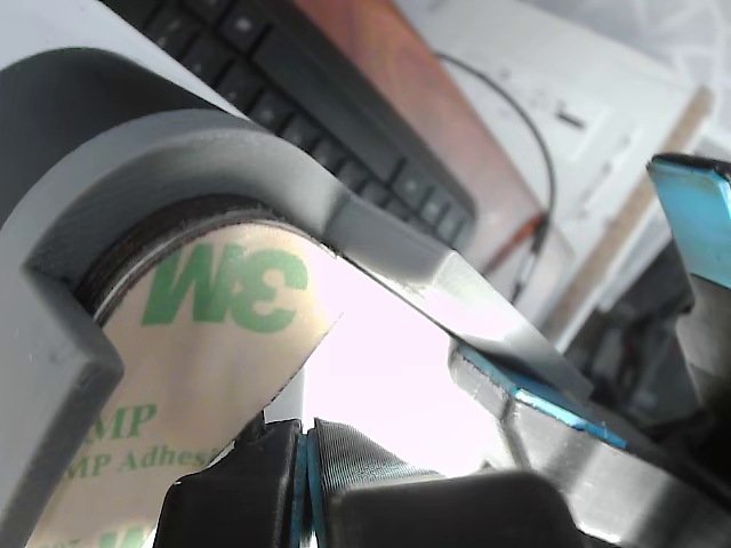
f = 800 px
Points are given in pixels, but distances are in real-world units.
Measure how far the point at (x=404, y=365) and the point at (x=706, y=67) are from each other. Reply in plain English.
The direct distance between the point at (x=404, y=365) and the point at (x=706, y=67) works out to 2263 millimetres.
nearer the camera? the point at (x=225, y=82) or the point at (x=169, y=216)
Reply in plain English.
Of the point at (x=169, y=216) and the point at (x=225, y=82), the one nearer the lens is the point at (x=169, y=216).
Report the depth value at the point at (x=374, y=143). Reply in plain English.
Looking through the camera, the point at (x=374, y=143) is about 637 millimetres away.
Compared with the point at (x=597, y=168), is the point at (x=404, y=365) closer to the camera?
Yes
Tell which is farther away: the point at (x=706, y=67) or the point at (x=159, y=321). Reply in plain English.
From the camera's viewpoint, the farther of the point at (x=706, y=67) and the point at (x=159, y=321) is the point at (x=706, y=67).
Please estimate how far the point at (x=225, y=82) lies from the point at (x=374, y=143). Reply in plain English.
The distance from the point at (x=225, y=82) to the point at (x=374, y=143) is 180 millimetres.
